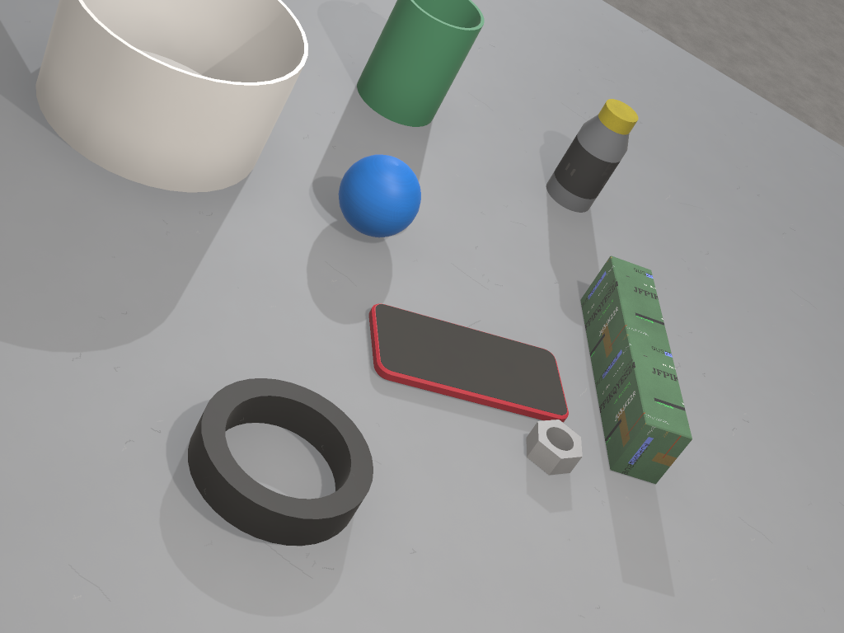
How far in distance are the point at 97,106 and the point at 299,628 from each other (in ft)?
1.26

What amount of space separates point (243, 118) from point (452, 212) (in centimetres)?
21.8

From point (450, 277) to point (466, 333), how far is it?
0.07 m

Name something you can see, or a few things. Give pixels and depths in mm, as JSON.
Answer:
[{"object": "ball", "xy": [379, 195], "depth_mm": 968}, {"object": "nut", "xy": [554, 447], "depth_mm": 896}]

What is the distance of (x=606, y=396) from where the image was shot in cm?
97.2

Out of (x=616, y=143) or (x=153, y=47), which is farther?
(x=616, y=143)

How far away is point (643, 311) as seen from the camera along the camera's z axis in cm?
100.1

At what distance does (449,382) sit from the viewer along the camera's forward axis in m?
0.91

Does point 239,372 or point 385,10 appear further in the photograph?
point 385,10

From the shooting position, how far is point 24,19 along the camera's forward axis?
1.02 m

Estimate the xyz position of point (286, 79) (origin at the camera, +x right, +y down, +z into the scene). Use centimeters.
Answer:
(-9.1, -15.9, 93.0)

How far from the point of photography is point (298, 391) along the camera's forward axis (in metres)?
0.82

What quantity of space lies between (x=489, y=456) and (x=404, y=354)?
89mm

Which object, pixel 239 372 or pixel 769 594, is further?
pixel 769 594

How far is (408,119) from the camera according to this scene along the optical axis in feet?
3.75

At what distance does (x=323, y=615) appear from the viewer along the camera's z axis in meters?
0.74

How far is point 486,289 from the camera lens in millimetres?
1024

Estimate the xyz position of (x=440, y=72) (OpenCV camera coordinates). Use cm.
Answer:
(1.5, -19.7, 111.9)
